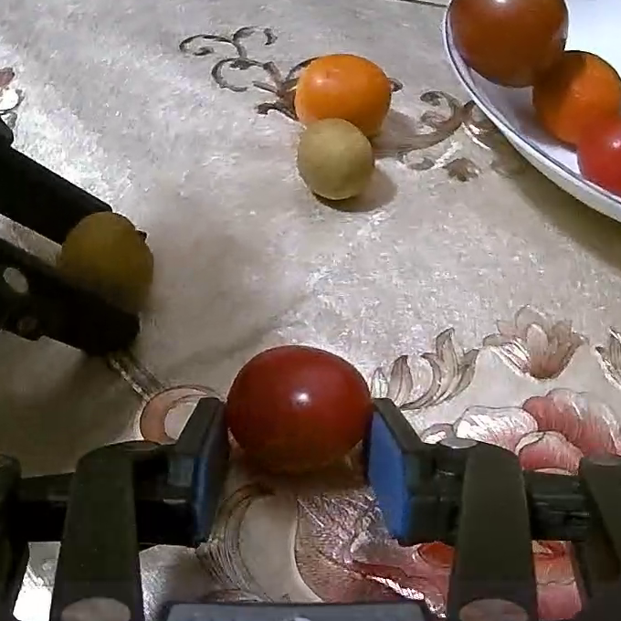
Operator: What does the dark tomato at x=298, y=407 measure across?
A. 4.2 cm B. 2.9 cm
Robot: B. 2.9 cm
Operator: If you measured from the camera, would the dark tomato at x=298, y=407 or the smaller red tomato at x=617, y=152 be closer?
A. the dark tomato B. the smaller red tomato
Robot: A. the dark tomato
